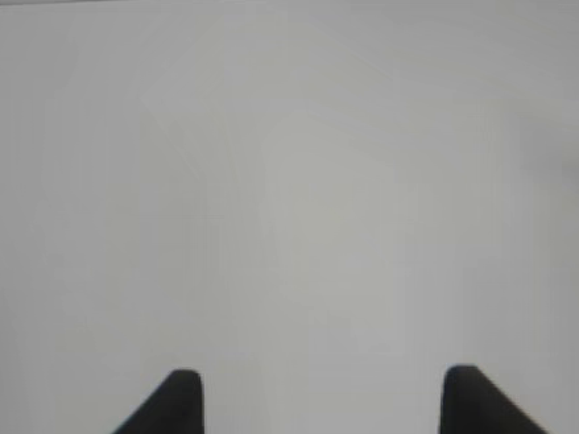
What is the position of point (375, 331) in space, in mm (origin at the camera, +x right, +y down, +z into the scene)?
(56, 74, 418)

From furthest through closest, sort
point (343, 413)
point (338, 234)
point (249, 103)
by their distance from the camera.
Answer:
point (249, 103), point (338, 234), point (343, 413)

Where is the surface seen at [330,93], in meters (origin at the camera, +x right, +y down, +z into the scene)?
(0.037, -0.113, 0.589)

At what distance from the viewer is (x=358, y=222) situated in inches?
18.96

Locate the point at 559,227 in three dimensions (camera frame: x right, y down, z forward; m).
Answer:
(0.197, 0.008, 0.470)

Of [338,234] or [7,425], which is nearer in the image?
[7,425]

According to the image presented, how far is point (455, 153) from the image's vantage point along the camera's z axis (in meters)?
0.527

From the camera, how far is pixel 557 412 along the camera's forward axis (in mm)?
376

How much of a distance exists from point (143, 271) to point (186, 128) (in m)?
0.154

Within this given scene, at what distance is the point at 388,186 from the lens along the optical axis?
50.5 centimetres

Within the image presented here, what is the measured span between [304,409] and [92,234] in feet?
0.688

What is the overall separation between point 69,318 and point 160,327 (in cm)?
6.2

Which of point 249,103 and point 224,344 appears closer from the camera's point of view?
point 224,344

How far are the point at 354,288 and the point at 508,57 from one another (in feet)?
1.018

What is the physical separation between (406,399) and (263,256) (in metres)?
0.143

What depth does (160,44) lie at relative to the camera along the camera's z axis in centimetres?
65.2

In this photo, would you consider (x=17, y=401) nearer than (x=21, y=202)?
Yes

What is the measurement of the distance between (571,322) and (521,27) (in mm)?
351

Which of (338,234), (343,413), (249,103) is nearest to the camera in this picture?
(343,413)

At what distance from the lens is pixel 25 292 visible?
0.451m

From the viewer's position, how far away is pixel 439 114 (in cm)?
56.3

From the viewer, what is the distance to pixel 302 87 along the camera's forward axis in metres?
0.597

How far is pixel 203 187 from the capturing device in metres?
0.513
